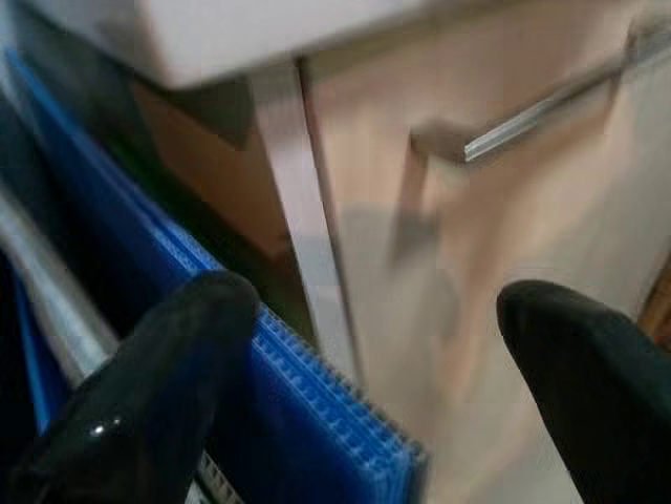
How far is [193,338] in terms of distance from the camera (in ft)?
0.238

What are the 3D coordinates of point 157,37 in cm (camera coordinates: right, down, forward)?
(-4.3, -5.2, 10.3)

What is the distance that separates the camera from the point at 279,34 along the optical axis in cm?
12.2

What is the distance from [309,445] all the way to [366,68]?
0.123m

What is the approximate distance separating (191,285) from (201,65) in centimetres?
6.3

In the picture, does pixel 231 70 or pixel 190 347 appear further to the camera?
pixel 231 70

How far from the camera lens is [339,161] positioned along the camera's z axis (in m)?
0.166

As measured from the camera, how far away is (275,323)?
0.094m

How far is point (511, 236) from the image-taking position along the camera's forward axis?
30.7 cm

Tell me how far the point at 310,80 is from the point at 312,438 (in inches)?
4.26

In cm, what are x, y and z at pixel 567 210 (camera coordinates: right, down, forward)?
(19.2, -3.6, 35.4)

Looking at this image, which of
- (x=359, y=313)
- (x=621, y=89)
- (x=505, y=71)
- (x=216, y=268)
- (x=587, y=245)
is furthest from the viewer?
(x=587, y=245)

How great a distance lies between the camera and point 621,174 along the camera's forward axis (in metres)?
0.396

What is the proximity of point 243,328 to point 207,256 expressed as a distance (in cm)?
3.9

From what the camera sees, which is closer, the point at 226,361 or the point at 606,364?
the point at 606,364

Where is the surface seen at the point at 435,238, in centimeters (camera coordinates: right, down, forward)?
(5.5, -0.8, 23.9)

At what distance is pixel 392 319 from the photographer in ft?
0.843

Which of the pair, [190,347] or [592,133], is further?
[592,133]

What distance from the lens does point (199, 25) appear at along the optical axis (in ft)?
0.351

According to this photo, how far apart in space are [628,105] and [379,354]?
265 mm

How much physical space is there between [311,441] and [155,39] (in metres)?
0.099

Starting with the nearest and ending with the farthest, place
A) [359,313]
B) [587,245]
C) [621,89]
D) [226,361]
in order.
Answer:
[226,361] < [359,313] < [621,89] < [587,245]

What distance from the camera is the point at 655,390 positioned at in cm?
5.8
